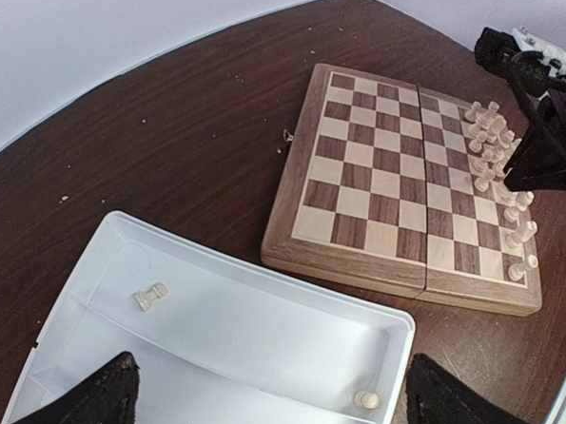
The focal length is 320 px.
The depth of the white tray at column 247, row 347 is two hundred thirty-nine millimetres.
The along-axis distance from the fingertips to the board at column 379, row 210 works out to one hundred ninety-four millimetres.
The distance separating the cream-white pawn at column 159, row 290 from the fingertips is one hundred eighty-nine millimetres.
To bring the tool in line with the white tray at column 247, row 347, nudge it left.
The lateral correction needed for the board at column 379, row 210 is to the right.
